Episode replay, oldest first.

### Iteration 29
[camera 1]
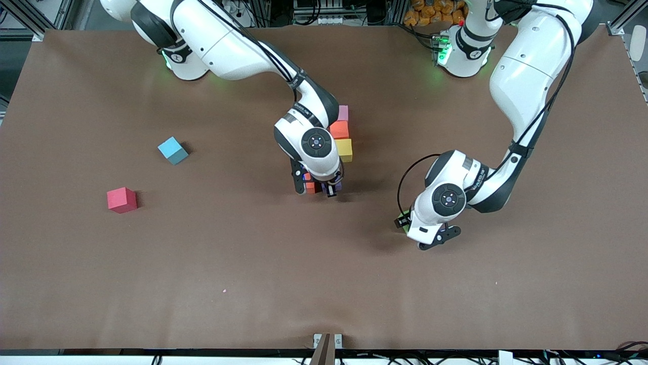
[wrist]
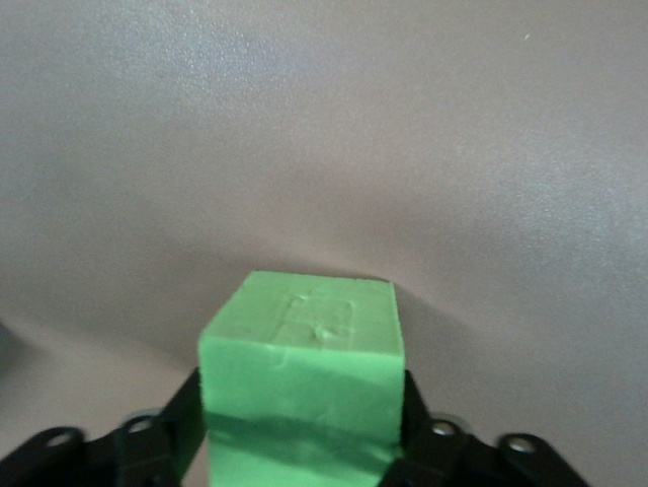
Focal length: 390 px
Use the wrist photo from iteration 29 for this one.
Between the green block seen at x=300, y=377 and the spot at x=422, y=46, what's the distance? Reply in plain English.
12.0 cm or so.
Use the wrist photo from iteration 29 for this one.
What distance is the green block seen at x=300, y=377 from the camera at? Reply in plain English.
About 11.0 cm.

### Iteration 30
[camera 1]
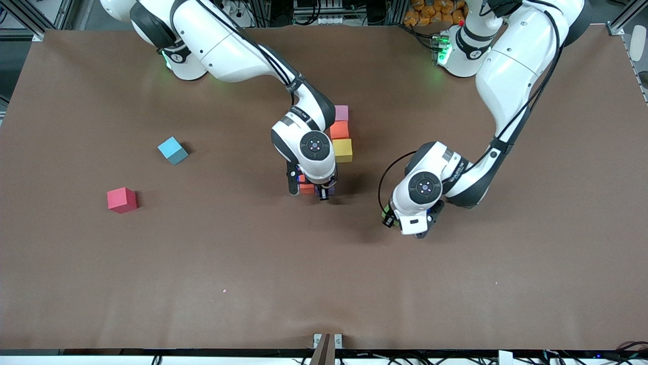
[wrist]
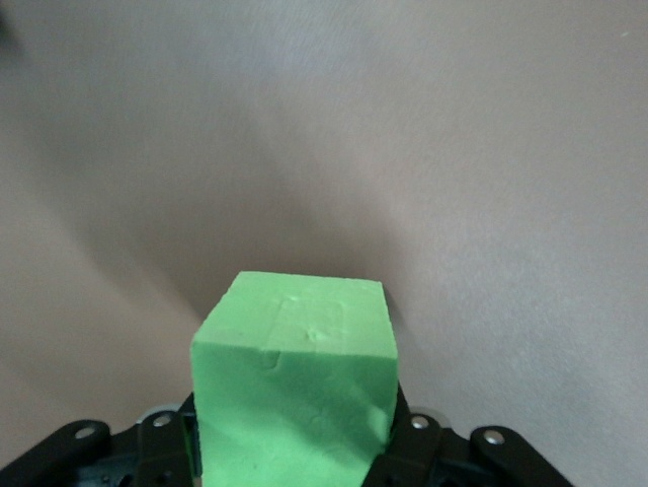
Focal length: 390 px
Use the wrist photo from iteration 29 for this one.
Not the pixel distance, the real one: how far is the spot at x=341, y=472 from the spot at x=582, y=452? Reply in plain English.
Best guess: 12.9 cm.

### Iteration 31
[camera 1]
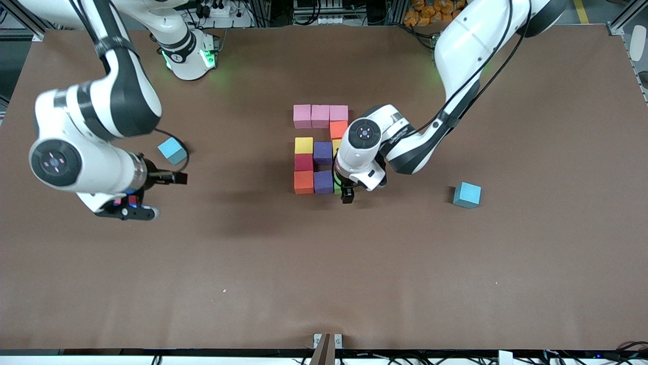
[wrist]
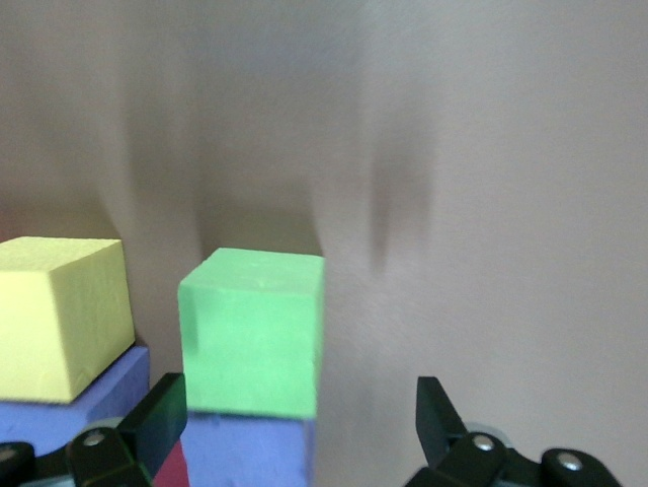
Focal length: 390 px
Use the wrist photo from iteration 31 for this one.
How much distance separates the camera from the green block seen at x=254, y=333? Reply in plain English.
Roughly 15.7 cm from the viewpoint.
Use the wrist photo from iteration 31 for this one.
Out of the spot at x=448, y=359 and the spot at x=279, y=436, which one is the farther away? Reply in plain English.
The spot at x=448, y=359 is the more distant one.
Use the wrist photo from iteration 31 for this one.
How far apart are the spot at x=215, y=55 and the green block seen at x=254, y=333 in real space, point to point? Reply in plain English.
Just about 13.7 cm.
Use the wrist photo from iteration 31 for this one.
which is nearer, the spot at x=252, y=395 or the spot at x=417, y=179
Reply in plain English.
the spot at x=252, y=395
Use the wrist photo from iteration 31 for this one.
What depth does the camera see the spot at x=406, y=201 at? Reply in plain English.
About 20.8 cm from the camera.
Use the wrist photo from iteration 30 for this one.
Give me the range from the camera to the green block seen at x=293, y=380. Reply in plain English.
That's 11.1 cm.
